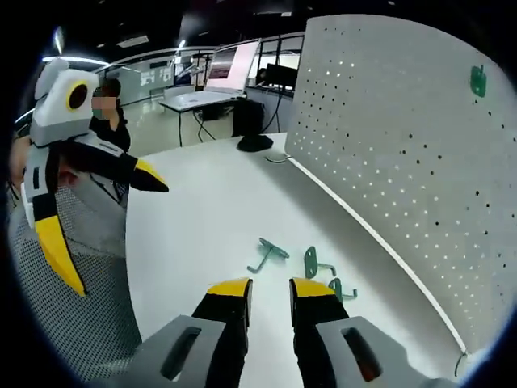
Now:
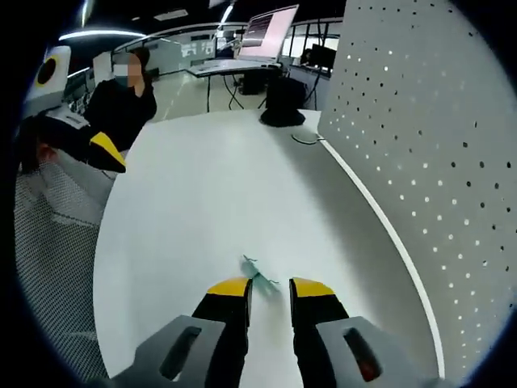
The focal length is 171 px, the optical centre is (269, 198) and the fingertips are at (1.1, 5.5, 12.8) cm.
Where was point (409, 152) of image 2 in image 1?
[365, 162]
